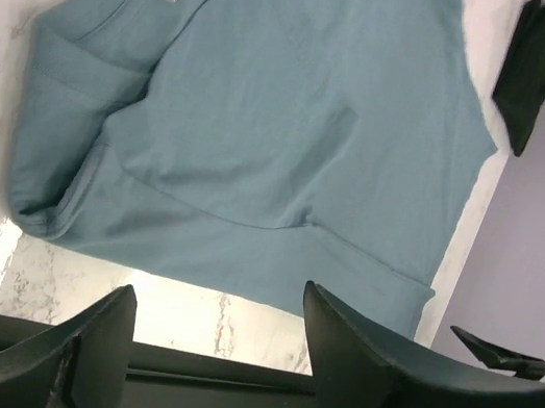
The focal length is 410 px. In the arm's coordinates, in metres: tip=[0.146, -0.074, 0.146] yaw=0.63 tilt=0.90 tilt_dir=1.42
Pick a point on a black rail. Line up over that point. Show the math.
Black rail: pixel (195, 378)
Where the gripper would land: (75, 229)
Error right in the image ≈ 0.095 m
Error up in the image ≈ -0.153 m
Image right, in the arm's axes = (cos(yaw), sin(yaw)) = (cos(0.63), sin(0.63)) = (0.808, 0.589)
Image up, in the arm's axes = (-sin(yaw), cos(yaw)) = (-0.589, 0.808)
Move = error right · image right + error up · image up = 0.095 · (0.808, 0.589) + (-0.153) · (-0.589, 0.808) = (0.167, -0.068) m
New position = tip + move = (0.146, -0.074) + (0.167, -0.068) = (0.313, -0.142) m
Distance to move = √(0.167² + (-0.068)²) = 0.180 m
Lined up to begin with (within 0.02 m)? 0.180 ≥ 0.02, so no
